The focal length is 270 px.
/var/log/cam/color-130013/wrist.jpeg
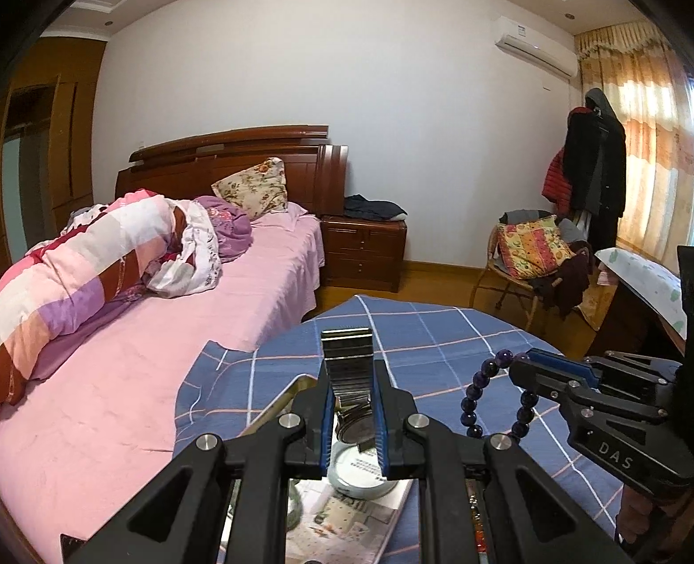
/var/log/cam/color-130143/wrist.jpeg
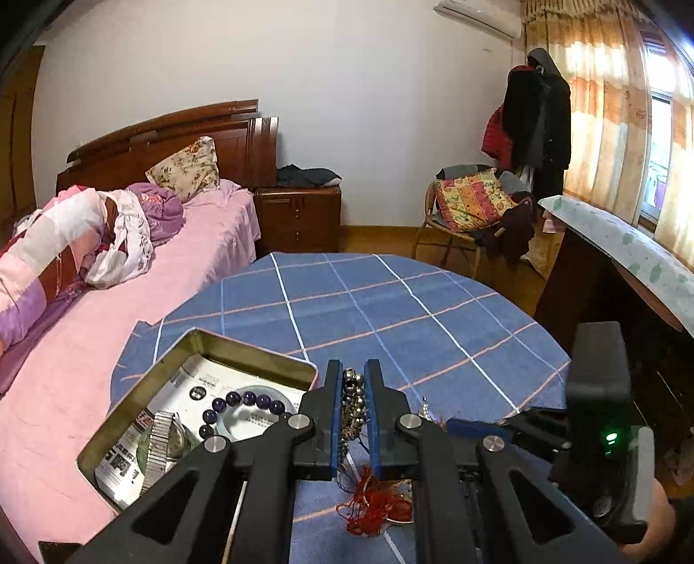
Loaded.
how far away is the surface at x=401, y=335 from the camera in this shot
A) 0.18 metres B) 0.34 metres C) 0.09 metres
B) 0.34 metres

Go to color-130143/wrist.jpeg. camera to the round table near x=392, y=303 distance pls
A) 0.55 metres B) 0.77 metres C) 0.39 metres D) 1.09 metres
C) 0.39 metres

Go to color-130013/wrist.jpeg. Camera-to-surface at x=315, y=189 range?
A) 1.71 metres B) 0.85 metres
A) 1.71 metres

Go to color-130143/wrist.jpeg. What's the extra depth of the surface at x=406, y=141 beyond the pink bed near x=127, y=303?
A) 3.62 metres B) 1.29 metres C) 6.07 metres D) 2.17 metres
B) 1.29 metres

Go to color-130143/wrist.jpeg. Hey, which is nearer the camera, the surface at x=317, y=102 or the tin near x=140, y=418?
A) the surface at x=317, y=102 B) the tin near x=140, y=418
B) the tin near x=140, y=418

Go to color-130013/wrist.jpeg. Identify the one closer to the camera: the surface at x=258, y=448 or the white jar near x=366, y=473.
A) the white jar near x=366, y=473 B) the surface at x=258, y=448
B) the surface at x=258, y=448

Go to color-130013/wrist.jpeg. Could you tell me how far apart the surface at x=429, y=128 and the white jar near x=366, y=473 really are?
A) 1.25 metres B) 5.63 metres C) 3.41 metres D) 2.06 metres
D) 2.06 metres

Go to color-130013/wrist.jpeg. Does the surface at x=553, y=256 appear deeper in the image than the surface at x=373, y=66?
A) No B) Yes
A) No

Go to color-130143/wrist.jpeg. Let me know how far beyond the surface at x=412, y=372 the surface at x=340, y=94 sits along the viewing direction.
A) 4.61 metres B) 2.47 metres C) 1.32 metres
C) 1.32 metres

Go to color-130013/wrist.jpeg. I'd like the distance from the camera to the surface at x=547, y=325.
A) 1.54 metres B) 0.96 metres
A) 1.54 metres

